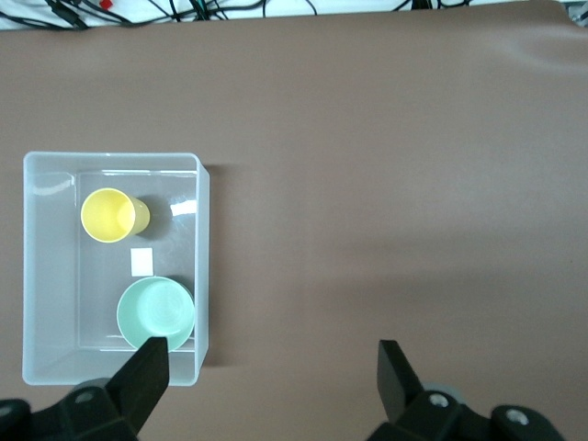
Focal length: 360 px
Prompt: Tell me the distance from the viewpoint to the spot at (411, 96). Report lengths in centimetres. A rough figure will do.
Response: 59 cm

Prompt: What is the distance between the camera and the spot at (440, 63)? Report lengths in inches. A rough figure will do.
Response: 23 in

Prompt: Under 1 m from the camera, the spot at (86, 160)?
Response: Yes

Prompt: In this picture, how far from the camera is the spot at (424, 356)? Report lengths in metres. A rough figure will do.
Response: 0.59 m

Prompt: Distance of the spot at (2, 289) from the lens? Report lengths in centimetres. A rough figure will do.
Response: 58 cm

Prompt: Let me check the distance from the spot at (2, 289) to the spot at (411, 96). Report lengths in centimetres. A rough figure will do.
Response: 75 cm

